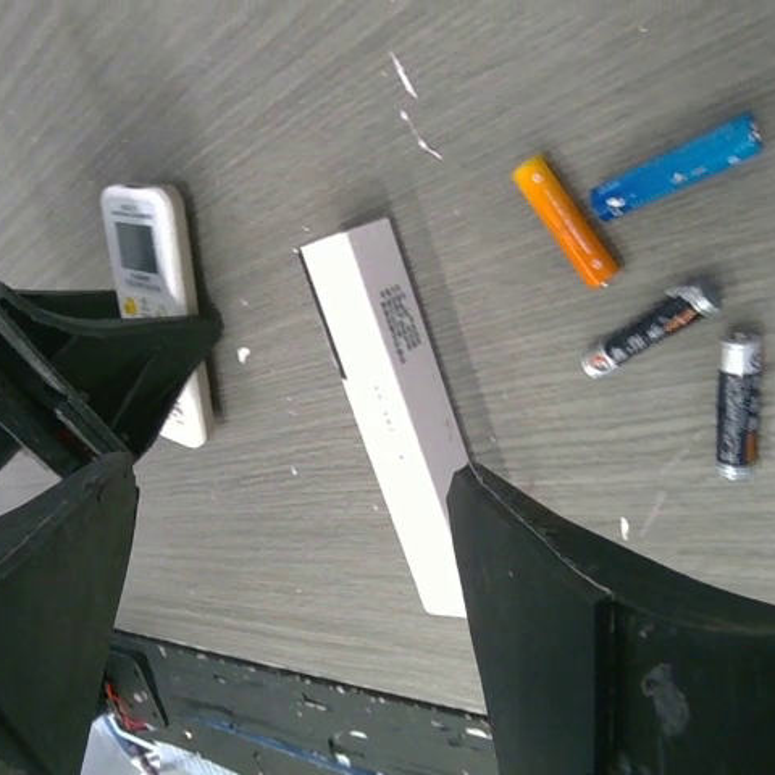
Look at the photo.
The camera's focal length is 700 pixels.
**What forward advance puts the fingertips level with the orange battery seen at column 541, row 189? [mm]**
about 95 millimeters

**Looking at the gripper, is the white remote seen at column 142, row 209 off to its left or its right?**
left

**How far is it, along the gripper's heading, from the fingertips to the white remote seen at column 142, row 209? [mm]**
about 182 millimeters

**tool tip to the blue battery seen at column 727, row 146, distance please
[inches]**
about 5 inches

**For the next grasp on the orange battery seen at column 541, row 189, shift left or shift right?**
right

